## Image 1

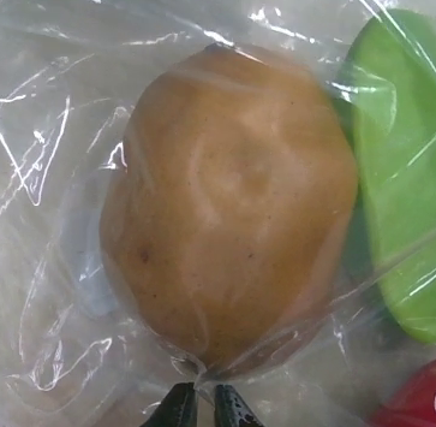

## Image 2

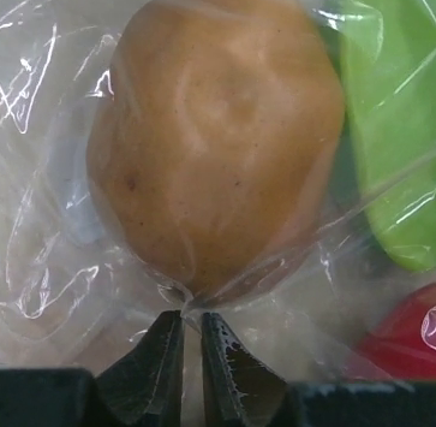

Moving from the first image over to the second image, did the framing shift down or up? Down.
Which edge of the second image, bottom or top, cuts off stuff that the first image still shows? Top.
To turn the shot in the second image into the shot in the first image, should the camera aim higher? Yes.
